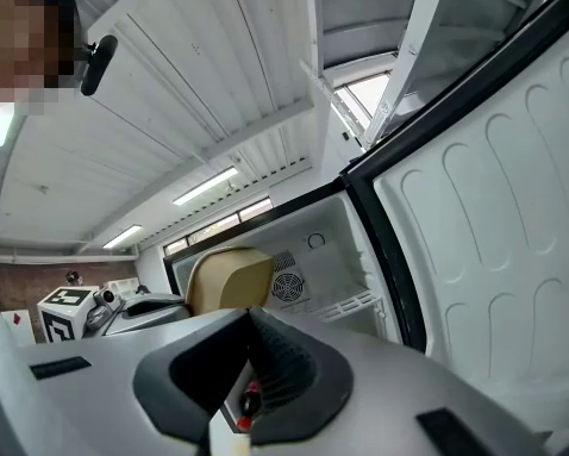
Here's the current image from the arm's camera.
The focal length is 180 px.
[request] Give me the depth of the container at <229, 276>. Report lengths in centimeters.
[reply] 19.3 cm.
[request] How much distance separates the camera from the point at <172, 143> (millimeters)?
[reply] 1770 mm.
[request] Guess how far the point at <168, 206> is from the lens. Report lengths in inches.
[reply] 111.9 in.
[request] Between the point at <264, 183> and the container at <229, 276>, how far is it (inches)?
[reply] 150.1 in.
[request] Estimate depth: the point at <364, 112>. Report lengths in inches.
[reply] 151.1 in.
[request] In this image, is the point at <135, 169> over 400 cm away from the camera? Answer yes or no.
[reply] No.
